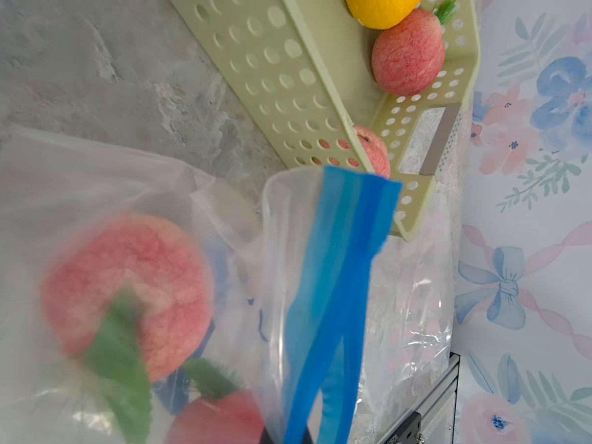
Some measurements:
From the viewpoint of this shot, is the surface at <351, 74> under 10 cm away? no
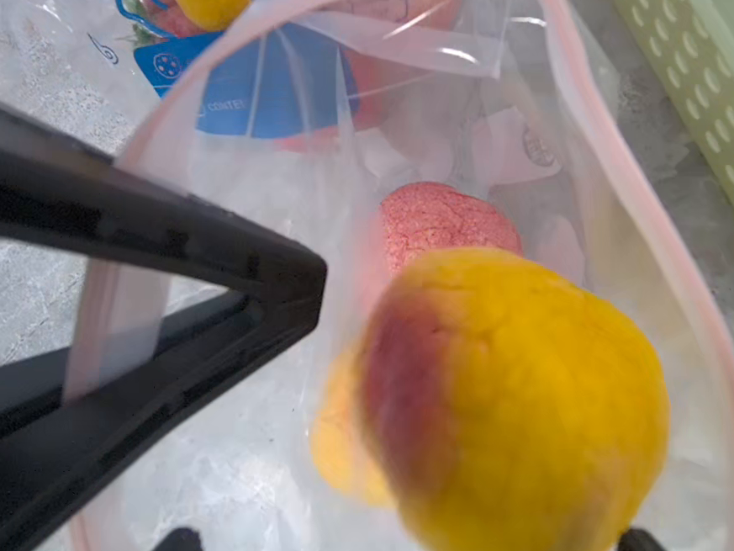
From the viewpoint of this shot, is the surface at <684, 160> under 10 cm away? no
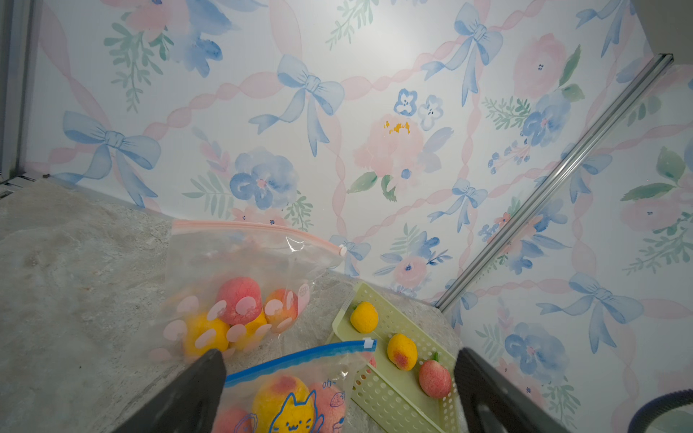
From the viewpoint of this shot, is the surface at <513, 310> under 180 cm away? yes
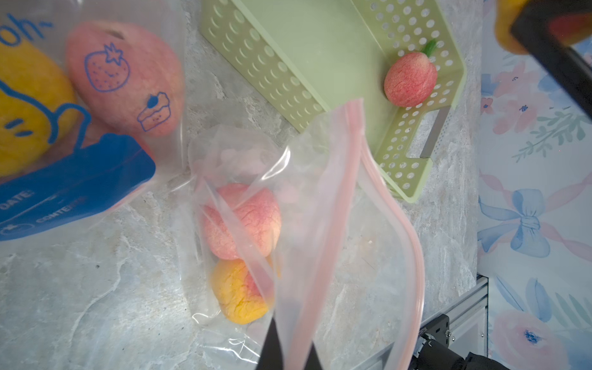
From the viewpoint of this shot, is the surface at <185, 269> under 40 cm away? yes
